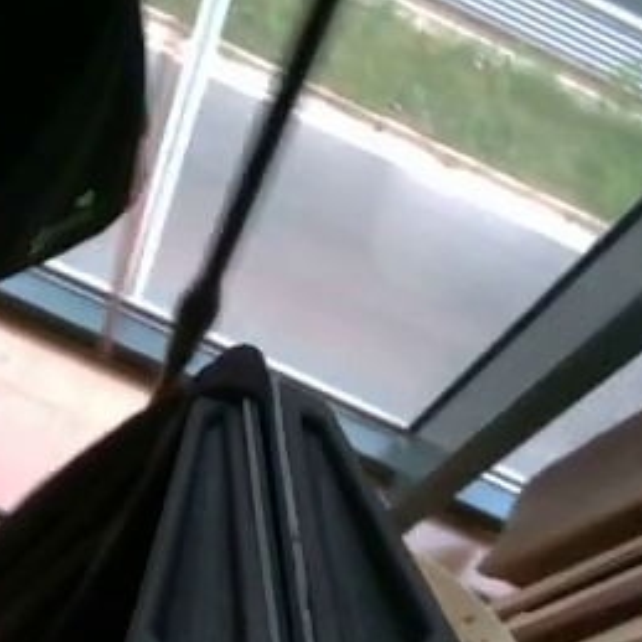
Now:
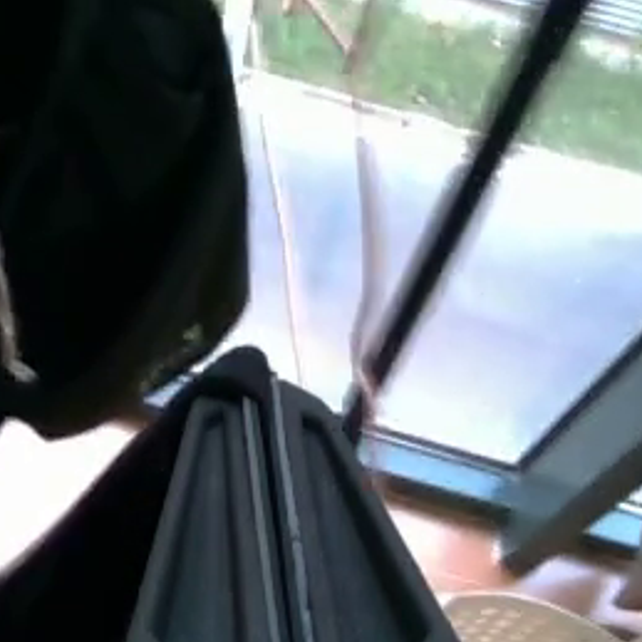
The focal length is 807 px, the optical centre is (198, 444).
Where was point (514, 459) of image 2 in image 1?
[407, 423]
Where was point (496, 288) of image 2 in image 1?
[403, 243]
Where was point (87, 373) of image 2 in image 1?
out of view
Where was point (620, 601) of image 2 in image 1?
[483, 567]
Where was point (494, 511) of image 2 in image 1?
[381, 472]
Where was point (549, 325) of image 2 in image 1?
[448, 288]
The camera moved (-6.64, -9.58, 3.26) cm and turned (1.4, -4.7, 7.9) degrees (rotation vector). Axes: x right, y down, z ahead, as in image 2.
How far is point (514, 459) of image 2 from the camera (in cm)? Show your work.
Same point in image 1: (407, 423)
Lens distortion: small
With the camera's turn undone = (407, 423) rotated by (-1.4, 4.7, -7.9) degrees = (475, 409)
Shift in y = 409 - 459 = -50 px
Pixels from centre = 409 - 444 = -35 px
Depth = (focal length × move down - pixels from centre × move ahead) / shift = (807 × (-9.58) - (-35) × 3.26) / (-50) = (-7731.06 - (-114.1)) / (-50) = -7616.96 / (-50) = 152.3 cm
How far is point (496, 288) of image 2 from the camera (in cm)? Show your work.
Same point in image 1: (403, 243)
Lens distortion: small
With the camera's turn undone = (403, 243) rotated by (-1.4, 4.7, -7.9) degrees = (444, 228)
Shift in y = 228 - 288 = -60 px
Pixels from centre = 228 - 444 = -216 px
Depth = (focal length × move down - pixels from centre × move ahead) / shift = (807 × (-9.58) - (-216) × 3.26) / (-60) = (-7731.06 - (-704.16)) / (-60) = -7026.9 / (-60) = 117.1 cm
